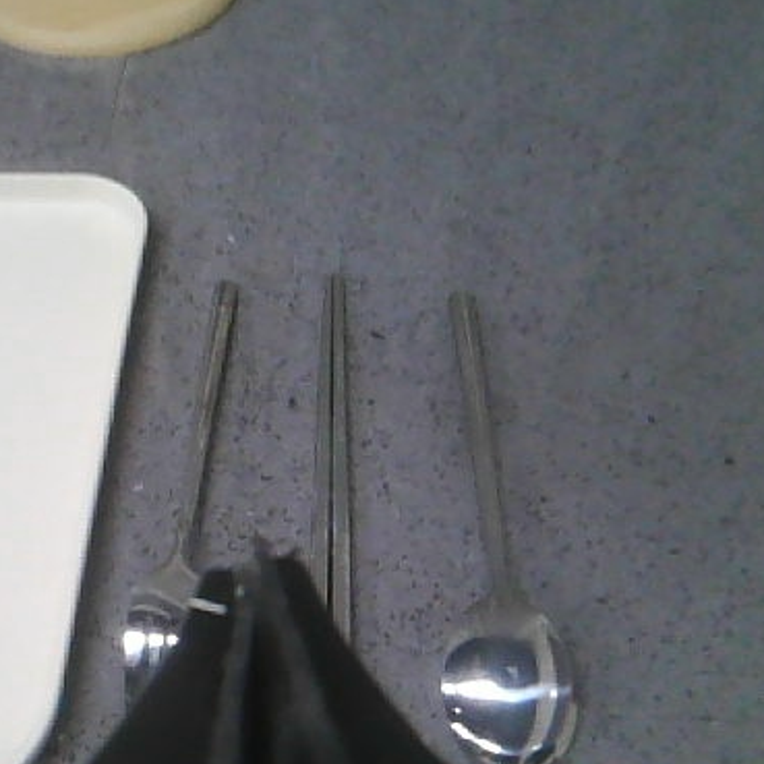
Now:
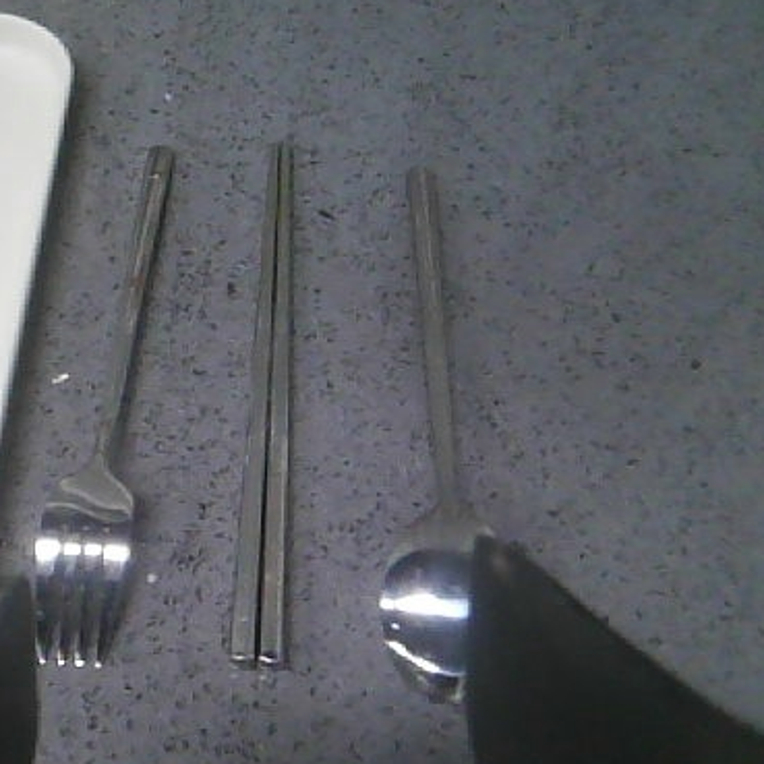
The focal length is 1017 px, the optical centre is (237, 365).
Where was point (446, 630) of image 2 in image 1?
[505, 713]
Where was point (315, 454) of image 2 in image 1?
[376, 550]
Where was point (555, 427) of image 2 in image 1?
[600, 521]
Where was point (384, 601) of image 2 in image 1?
[445, 685]
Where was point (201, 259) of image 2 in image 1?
[265, 378]
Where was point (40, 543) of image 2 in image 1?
[127, 635]
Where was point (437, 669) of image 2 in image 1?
[499, 749]
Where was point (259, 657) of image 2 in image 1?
hidden
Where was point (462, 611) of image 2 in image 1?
[519, 695]
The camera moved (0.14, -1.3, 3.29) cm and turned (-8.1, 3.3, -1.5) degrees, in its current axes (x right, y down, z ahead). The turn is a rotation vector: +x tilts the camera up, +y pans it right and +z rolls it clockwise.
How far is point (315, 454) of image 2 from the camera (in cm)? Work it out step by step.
Match in image 1: (376, 550)
Lens distortion: small
Corrected for the turn = (376, 550) rotated by (8.1, -3.3, 1.5) degrees = (312, 406)
Shift in y = 406 - 454 = -48 px
Pixels from centre = 406 - 365 = 41 px
Depth = (focal length * move down - pixels from centre * move ahead) / shift = (1017 * (-1.3) - 41 * 3.29) / (-48) = (-1322.1 - 134.89) / (-48) = -1456.99 / (-48) = 30.4 cm
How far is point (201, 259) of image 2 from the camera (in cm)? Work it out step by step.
Match in image 1: (265, 378)
Lens distortion: small
Corrected for the turn = (265, 378) rotated by (8.1, -3.3, 1.5) degrees = (208, 233)
Shift in y = 233 - 259 = -26 px
Pixels from centre = 233 - 365 = -132 px
Depth = (focal length * move down - pixels from centre * move ahead) / shift = (1017 * (-1.3) - (-132) * 3.29) / (-26) = (-1322.1 - (-434.28)) / (-26) = -887.82 / (-26) = 34.1 cm
